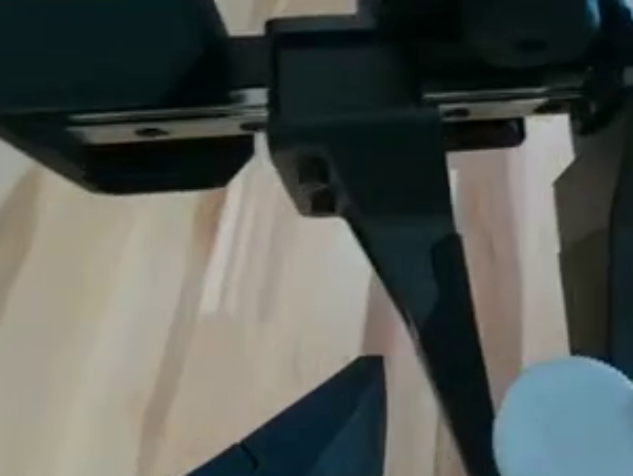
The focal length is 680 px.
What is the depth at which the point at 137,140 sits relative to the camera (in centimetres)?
14.8

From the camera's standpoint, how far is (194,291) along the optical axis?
38.5 cm

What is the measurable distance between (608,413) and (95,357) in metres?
0.31

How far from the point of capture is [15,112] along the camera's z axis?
4.85 inches

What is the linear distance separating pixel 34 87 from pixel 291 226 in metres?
0.28

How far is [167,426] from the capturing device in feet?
1.16

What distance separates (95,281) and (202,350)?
70mm

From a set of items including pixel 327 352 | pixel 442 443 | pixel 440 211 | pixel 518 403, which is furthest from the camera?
pixel 327 352

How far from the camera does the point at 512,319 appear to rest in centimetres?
36.8

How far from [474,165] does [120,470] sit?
0.26m

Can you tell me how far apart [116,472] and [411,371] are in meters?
0.15

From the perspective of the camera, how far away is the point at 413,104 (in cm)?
12.7

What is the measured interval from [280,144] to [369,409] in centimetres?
5.7

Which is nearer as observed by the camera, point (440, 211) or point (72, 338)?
point (440, 211)

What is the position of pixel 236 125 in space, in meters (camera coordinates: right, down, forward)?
(-0.015, -0.023, 0.148)

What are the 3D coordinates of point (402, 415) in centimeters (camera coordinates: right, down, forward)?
(4.5, 9.1, 34.6)

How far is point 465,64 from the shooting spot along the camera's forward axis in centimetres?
13.2

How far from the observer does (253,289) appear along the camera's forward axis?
384 millimetres

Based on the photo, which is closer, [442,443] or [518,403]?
[518,403]

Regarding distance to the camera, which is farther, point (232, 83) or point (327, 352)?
point (327, 352)

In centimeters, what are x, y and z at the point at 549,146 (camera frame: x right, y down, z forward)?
(15.0, -6.0, 42.3)

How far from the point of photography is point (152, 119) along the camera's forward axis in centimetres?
13.2

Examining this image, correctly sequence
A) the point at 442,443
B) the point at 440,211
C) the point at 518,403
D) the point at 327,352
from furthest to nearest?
the point at 327,352
the point at 442,443
the point at 440,211
the point at 518,403
